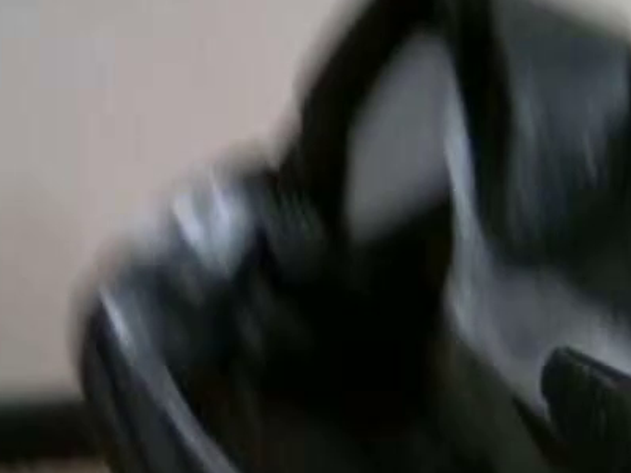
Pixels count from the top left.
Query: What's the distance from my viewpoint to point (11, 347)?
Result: 453 mm
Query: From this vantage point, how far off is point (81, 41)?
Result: 379 mm
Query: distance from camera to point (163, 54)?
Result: 406 mm
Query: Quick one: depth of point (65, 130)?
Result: 398 mm
